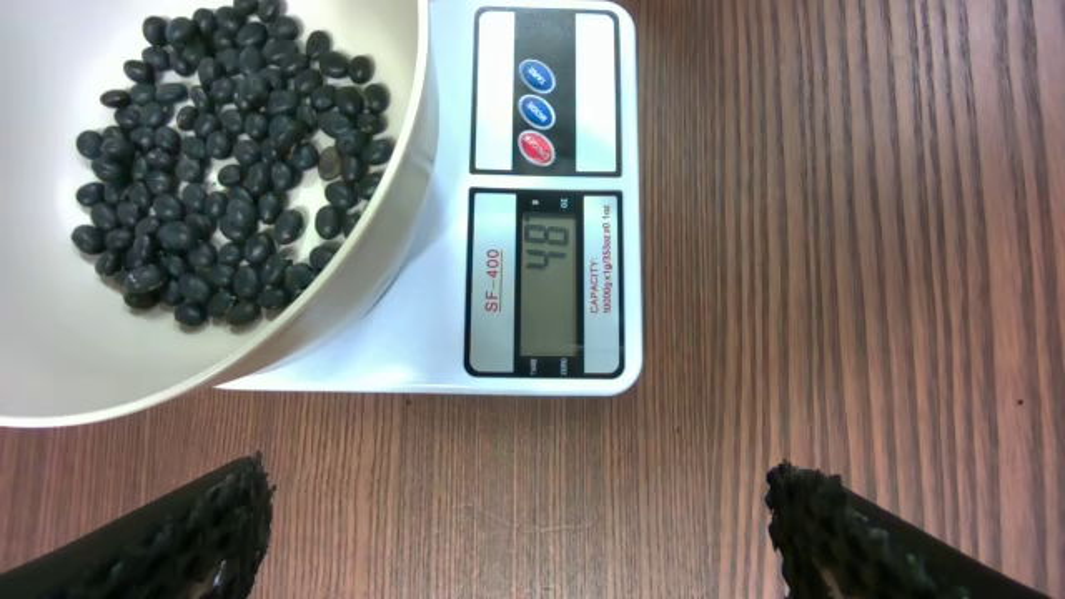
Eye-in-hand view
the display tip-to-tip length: 2 inches
